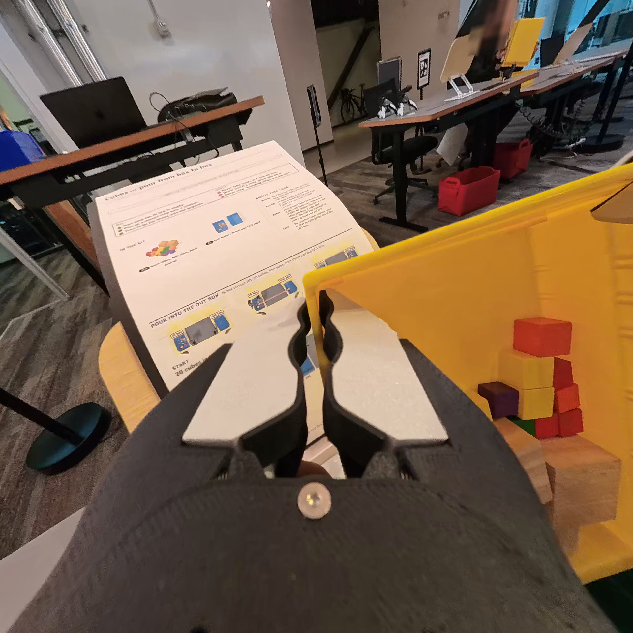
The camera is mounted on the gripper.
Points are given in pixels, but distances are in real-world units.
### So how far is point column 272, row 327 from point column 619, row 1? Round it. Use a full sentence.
A straight line from point column 272, row 327 to point column 619, row 1 would be 8.3 m long.

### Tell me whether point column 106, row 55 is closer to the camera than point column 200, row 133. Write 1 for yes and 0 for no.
0

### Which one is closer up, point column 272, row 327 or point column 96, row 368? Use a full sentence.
Of point column 272, row 327 and point column 96, row 368, the one in front from the camera's view is point column 272, row 327.

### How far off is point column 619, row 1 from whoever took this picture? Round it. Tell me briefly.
The camera depth at point column 619, row 1 is 4.3 m.

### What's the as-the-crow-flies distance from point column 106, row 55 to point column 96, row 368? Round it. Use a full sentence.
The actual distance between point column 106, row 55 and point column 96, row 368 is close to 3.4 m.

